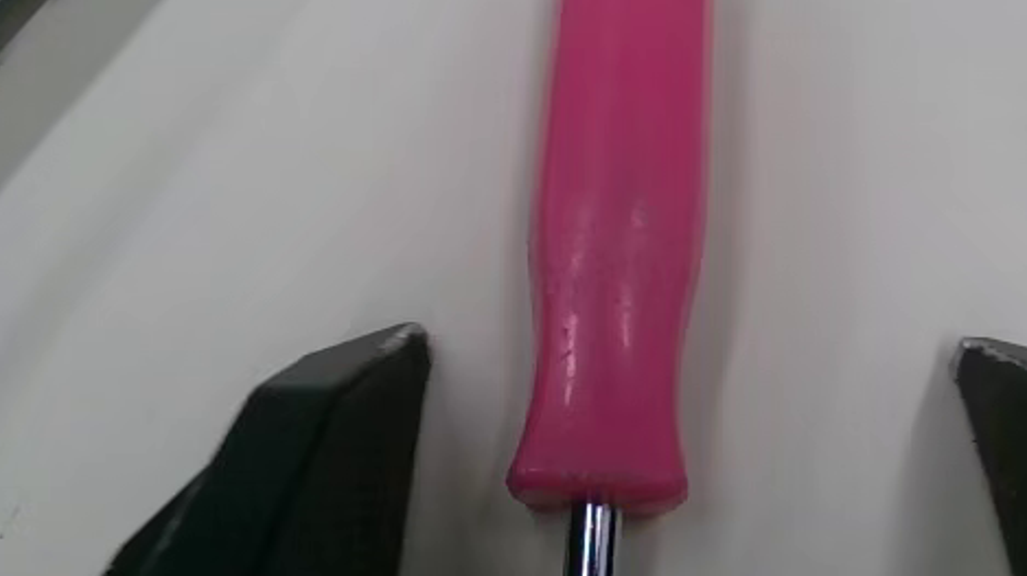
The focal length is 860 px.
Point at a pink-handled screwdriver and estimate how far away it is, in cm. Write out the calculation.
Position in the image: (618, 211)
Edges: (540, 326), (682, 335)
Size in the image = sqrt((682 - 540)^2 + (335 - 326)^2) = 142 px
Physical size: about 1.5 cm
Depth = focal length * physical size / size in the image = 860 * 1.5 / 142 = 9.1 cm
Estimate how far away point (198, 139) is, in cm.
11.0
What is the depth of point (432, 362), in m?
0.101
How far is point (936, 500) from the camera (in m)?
0.094
